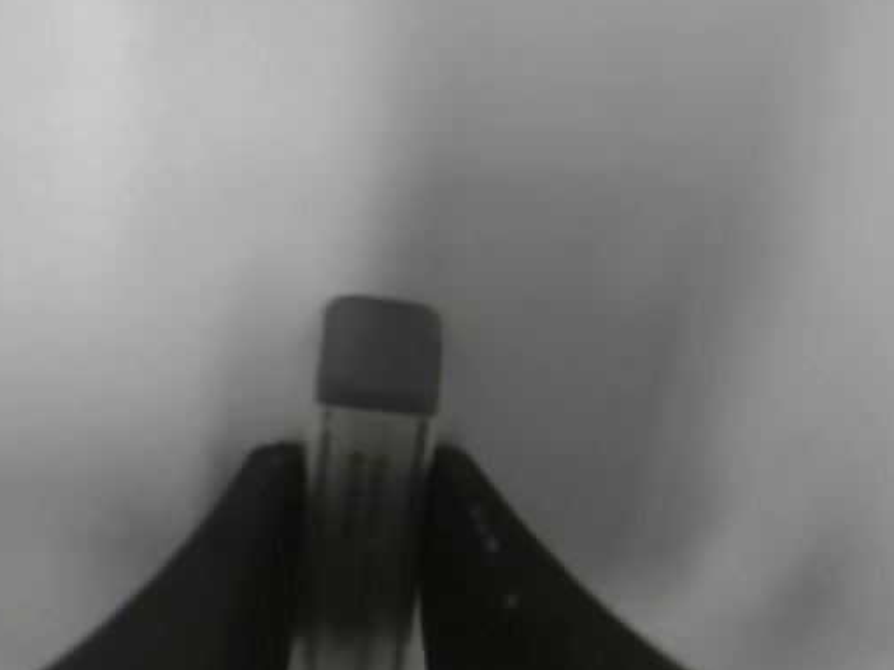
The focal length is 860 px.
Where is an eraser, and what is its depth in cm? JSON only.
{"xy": [374, 491], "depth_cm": 10.8}
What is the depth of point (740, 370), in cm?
11.8
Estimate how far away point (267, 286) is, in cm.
11.3
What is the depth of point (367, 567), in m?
0.11
